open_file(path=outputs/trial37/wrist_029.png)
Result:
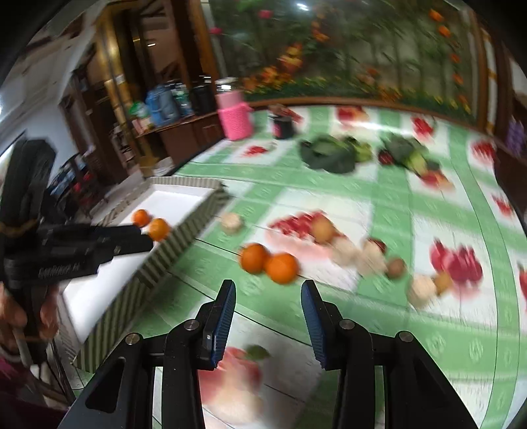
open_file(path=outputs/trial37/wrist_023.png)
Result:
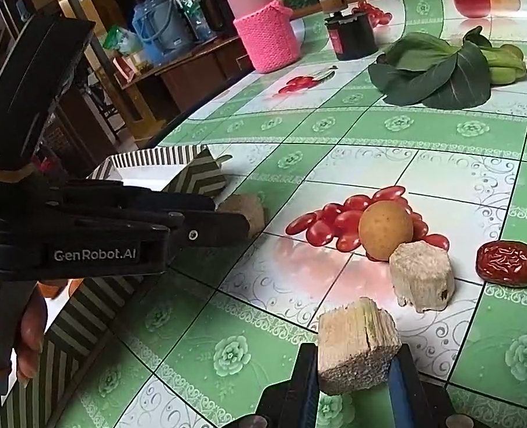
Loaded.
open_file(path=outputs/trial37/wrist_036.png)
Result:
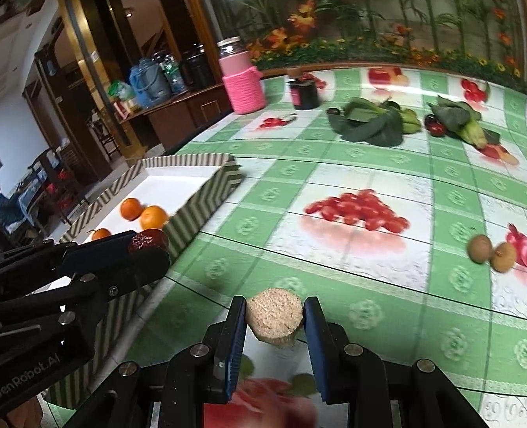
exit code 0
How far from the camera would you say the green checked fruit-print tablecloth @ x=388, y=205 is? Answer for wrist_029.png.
9.6 in
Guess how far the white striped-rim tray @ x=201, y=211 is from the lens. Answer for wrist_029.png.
10.3 in
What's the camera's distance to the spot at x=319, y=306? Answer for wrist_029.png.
3.6 in
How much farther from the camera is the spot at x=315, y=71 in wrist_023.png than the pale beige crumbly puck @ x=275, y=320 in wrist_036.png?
13.3 in
